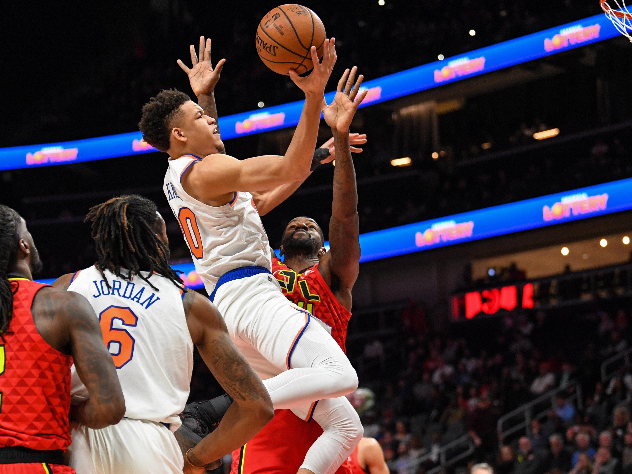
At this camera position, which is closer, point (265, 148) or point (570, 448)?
point (570, 448)

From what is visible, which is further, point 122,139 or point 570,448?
point 122,139

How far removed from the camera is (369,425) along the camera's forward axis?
1405cm

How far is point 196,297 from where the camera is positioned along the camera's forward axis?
2.88 m

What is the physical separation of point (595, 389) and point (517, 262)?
7.91m

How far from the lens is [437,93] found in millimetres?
19885

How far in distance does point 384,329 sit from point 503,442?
7.81 m

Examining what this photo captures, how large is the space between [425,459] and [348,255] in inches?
344

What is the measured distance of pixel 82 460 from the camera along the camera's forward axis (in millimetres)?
2571

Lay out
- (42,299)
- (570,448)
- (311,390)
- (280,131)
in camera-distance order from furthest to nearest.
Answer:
(280,131) → (570,448) → (311,390) → (42,299)

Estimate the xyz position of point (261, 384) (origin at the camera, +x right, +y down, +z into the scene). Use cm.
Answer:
(-20, 54, 299)

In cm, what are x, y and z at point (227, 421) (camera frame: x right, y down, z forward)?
(-33, 70, 307)

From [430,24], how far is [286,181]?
17.4m

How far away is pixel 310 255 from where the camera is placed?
4.55m

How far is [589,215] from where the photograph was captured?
582 inches

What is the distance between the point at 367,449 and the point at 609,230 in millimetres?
15358

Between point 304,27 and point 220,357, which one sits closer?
point 220,357

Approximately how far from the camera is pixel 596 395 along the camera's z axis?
1195 cm

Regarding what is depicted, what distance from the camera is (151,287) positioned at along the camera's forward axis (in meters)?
2.80

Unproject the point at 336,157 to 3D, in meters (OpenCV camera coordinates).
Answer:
(0.10, -0.40, 4.03)

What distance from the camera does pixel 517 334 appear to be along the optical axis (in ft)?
51.9

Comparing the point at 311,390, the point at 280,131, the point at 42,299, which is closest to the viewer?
the point at 42,299

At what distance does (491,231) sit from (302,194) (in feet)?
21.9
